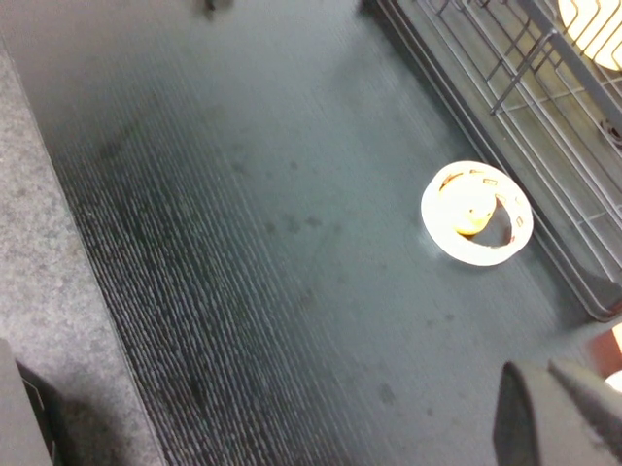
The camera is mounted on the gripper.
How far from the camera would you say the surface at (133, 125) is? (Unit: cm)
47.2 cm
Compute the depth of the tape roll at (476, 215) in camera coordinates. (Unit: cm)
47.4 cm
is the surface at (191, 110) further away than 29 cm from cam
yes
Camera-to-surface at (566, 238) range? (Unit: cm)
50.0 cm
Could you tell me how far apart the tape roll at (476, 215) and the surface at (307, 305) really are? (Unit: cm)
15.6 cm
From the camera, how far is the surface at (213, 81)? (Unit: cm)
51.0 cm
